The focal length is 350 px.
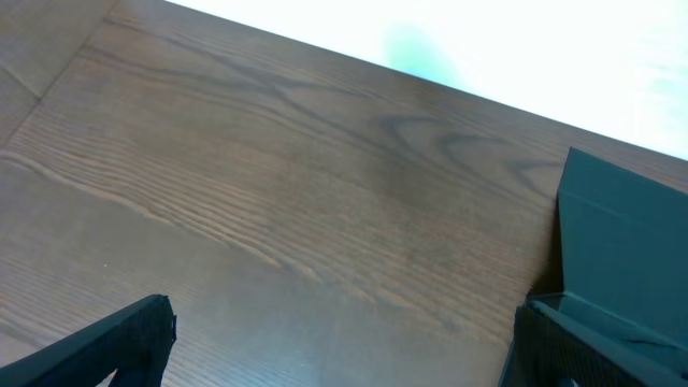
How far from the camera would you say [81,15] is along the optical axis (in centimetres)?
56.6

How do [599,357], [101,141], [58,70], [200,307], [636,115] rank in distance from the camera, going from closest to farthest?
[599,357] < [200,307] < [636,115] < [101,141] < [58,70]

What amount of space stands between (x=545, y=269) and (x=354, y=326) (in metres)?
0.268

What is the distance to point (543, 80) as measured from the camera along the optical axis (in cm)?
48.1

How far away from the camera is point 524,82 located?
1.629 ft

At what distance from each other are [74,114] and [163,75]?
0.146m

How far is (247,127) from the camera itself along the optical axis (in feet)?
1.751

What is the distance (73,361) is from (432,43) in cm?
52.4

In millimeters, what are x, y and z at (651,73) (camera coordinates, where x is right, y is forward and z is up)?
(364, 412, 143)

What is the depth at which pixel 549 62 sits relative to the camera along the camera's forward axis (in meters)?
0.452

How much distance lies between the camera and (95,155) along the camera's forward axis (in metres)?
0.514

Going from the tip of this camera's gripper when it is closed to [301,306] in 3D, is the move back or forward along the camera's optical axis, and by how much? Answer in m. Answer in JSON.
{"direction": "forward", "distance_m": 0.352}

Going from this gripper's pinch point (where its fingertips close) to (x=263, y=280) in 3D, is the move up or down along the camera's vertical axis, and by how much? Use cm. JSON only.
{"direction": "down", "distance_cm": 8.0}

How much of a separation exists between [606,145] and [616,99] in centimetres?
9.1

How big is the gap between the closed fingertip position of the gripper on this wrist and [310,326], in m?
0.372

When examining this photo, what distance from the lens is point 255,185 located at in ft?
1.646

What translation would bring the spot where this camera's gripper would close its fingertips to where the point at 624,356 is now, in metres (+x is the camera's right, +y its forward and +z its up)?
(0.052, -0.032, 0.004)

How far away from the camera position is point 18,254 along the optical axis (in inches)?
18.21

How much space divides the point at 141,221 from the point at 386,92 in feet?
1.341

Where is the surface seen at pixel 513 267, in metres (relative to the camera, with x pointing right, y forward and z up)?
(0.224, 0.468, -0.099)

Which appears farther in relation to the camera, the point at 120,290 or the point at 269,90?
the point at 269,90

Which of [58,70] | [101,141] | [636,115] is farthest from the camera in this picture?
[58,70]

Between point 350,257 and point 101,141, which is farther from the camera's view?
point 101,141

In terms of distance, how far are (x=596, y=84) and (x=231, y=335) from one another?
1.876ft

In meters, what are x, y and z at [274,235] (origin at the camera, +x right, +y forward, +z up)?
(-0.098, 0.478, -0.058)

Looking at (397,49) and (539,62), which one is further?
(397,49)

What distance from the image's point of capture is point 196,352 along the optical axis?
1.401 feet
